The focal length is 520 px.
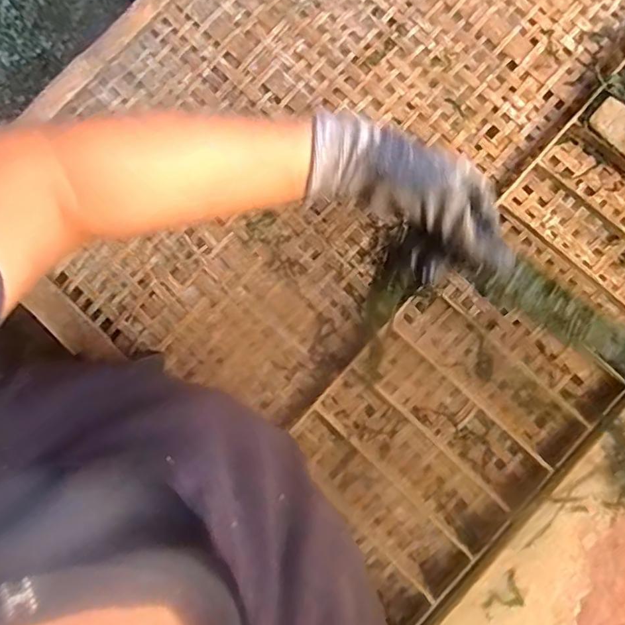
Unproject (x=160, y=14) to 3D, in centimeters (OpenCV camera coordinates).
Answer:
(-18.5, -37.2, 63.8)

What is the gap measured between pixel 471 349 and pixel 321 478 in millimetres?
219

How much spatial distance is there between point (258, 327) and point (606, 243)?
405mm

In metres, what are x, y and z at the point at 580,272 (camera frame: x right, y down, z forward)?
(0.299, -0.046, 0.541)

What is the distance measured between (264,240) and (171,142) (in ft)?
0.887

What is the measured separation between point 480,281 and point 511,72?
0.312 metres

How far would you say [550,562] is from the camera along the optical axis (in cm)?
52.1

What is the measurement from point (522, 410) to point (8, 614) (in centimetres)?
47.9

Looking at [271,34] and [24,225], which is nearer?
[24,225]

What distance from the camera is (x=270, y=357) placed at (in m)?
0.618

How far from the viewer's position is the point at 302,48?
1.956ft

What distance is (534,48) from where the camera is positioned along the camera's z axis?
1.770 ft

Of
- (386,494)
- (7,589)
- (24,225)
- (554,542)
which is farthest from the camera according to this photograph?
(386,494)

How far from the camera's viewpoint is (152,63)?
64.6 centimetres

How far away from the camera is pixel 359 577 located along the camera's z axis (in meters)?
0.355

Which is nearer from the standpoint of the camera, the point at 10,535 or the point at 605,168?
the point at 10,535

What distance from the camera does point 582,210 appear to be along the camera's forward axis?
0.540 m

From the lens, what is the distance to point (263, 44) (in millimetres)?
605

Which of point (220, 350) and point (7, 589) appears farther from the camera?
point (220, 350)

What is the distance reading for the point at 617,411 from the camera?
506 millimetres

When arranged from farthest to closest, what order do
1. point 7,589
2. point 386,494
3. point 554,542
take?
point 386,494
point 554,542
point 7,589

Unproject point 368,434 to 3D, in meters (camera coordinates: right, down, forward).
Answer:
(0.067, 0.130, 0.590)

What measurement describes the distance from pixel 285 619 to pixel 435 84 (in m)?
0.527
